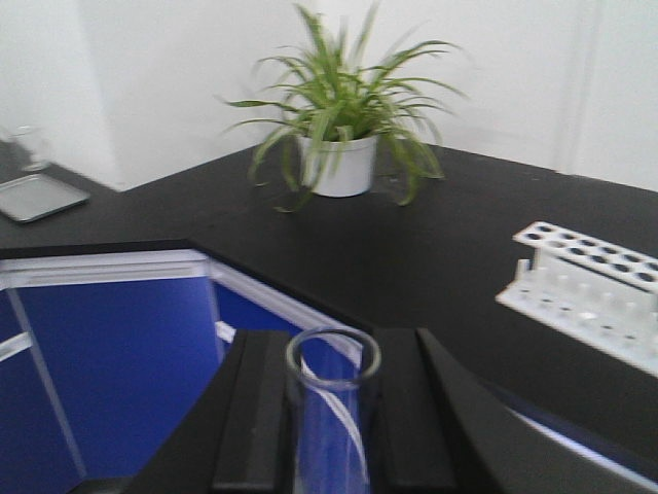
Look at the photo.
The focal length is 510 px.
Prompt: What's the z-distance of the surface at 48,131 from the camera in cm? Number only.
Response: 126.5

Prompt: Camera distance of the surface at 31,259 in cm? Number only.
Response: 95.8

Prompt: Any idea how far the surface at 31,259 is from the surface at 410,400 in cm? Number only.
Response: 103.4

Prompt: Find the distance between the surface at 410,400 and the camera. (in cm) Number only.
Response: 9.2

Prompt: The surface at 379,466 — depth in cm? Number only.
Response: 8.2

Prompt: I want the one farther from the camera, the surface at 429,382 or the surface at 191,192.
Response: surface at 191,192

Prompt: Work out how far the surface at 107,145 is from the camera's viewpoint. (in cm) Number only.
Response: 108.7

